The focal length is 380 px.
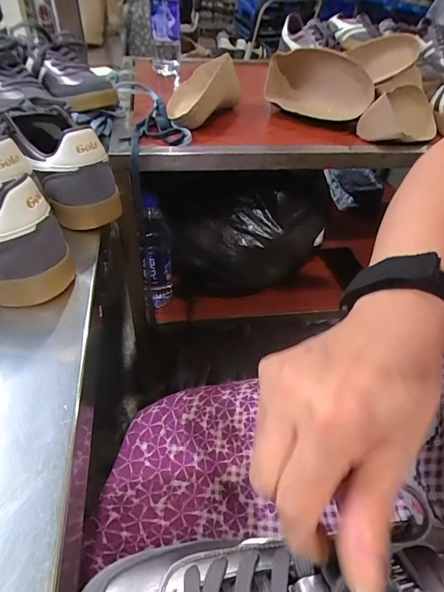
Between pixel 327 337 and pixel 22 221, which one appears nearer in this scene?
pixel 327 337

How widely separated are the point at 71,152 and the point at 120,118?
0.295 m

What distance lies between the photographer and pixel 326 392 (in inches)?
5.89

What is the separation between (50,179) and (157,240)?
0.324m

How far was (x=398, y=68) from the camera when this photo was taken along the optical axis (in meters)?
0.619

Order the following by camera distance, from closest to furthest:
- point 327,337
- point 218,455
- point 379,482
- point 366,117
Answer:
point 379,482 → point 327,337 → point 218,455 → point 366,117

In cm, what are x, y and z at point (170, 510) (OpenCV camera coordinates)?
(-5.1, 21.2, 37.2)

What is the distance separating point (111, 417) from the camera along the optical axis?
1.042m

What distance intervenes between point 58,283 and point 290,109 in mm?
509

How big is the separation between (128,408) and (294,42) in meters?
1.011

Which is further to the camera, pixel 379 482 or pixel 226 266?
pixel 226 266

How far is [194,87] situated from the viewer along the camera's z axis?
67.2 cm

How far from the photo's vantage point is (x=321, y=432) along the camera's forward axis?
142mm

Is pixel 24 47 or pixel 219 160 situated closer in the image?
pixel 219 160

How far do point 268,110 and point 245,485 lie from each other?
62.0 cm

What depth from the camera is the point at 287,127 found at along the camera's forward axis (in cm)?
59.1

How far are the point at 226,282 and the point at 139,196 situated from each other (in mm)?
247

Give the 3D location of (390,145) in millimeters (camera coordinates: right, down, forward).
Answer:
(252, -226, 567)

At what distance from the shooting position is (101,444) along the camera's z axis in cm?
101.2

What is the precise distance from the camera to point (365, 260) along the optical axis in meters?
0.974

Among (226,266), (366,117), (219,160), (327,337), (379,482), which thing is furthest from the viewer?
(226,266)

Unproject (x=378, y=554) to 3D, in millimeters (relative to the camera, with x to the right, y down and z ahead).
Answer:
(56, 93, 137)

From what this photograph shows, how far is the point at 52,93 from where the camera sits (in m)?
0.560
